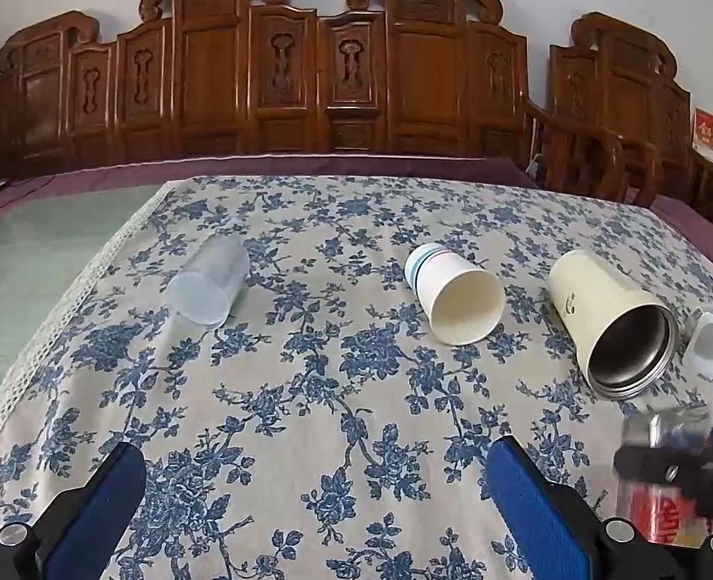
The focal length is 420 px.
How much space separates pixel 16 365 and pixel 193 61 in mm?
1253

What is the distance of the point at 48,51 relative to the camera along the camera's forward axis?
110.7 cm

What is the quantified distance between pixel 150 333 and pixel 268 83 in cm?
114.4

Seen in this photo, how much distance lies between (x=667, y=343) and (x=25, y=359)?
1.863 ft

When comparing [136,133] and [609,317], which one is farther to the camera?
[136,133]

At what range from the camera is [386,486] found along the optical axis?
23.6 centimetres

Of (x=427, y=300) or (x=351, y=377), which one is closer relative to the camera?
(x=351, y=377)

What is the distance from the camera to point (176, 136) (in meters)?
1.27

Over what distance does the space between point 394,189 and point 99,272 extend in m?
0.46

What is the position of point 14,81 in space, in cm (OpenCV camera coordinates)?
(-133.1, -88.9, 112.7)

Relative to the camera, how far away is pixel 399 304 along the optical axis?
401mm

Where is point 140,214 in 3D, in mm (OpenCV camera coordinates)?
(-321, -120, 571)

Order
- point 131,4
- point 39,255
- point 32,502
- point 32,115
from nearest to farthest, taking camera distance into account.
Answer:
point 32,502 → point 39,255 → point 131,4 → point 32,115

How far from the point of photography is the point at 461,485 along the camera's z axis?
0.24m

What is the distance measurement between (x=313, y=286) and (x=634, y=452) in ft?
1.07

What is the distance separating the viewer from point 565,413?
291mm

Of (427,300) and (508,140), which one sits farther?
(508,140)

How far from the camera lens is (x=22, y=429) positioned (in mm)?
236

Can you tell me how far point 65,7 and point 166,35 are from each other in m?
0.52

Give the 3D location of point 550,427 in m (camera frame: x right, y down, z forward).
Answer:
(0.145, 0.098, 0.279)

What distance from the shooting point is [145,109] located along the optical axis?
123.6 cm

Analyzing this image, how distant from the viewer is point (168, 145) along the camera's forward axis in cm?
127.7

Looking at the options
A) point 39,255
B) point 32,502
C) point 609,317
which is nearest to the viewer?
point 32,502
